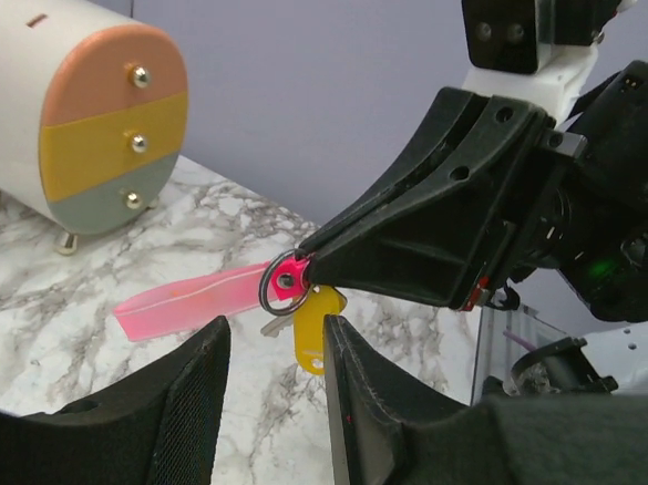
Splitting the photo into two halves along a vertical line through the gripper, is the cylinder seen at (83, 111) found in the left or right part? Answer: left
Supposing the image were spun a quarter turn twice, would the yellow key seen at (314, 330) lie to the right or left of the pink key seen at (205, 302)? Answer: left
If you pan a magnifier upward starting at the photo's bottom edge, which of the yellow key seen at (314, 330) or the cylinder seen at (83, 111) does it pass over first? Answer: the yellow key
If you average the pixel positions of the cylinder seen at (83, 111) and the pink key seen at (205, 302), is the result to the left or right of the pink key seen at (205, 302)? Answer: left
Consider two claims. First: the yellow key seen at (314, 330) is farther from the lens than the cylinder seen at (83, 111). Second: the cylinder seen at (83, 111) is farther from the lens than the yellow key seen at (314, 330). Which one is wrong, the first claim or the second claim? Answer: the first claim
